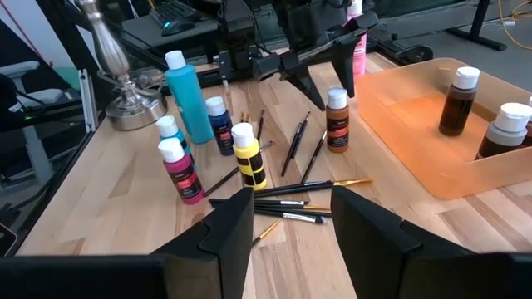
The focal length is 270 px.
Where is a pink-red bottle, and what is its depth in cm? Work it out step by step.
Position in the image: (178, 161)
Edges: (169, 176), (192, 165)
Apparent size = √((192 - 169)² + (176 - 165)²) = 25 px
True size ≈ 3.2 cm
Depth = focal length · true size / apparent size = 270 · 3.2 / 25 = 34.6 cm
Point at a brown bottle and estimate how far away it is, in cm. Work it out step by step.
Position in the image: (337, 111)
Edges: (327, 120), (348, 120)
Apparent size = 348 - 327 = 21 px
True size ≈ 3.1 cm
Depth = focal length · true size / apparent size = 270 · 3.1 / 21 = 39.9 cm
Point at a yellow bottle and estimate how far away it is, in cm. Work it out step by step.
Position in the image: (246, 148)
Edges: (237, 159), (260, 153)
Apparent size = √((260 - 237)² + (159 - 153)²) = 24 px
True size ≈ 3.2 cm
Depth = focal length · true size / apparent size = 270 · 3.2 / 24 = 36.0 cm
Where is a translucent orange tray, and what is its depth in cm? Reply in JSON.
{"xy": [401, 92], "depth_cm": 50.5}
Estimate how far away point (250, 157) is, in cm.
35.0
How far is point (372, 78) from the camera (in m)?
0.472
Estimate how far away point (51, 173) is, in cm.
112.5
